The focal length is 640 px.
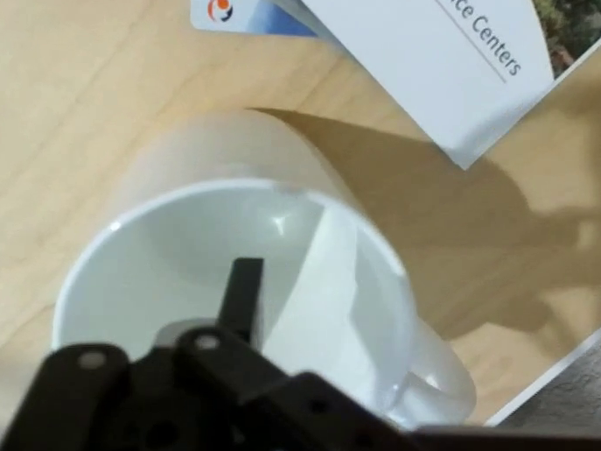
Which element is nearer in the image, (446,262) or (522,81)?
(522,81)

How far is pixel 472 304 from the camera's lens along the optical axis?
293mm

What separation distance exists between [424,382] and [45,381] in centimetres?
12.4

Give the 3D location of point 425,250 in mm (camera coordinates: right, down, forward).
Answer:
(55, 11, 278)

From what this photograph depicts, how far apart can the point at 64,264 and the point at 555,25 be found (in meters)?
0.213

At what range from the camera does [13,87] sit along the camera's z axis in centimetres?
22.9

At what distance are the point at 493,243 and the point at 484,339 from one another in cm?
5.1

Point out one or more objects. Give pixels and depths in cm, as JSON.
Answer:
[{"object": "printed white paper brochure", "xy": [405, 9], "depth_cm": 23.0}]

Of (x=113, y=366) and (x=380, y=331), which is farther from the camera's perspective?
(x=380, y=331)

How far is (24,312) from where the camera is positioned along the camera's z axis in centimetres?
26.6

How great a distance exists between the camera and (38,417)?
0.311 ft

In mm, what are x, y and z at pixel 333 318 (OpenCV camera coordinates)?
(11, 31, 217)

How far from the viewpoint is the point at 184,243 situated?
244mm

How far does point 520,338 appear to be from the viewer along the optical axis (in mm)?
305

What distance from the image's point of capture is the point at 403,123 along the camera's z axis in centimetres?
25.2

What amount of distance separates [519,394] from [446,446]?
0.251 m

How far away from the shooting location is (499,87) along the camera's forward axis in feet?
0.811

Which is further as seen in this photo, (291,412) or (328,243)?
(328,243)
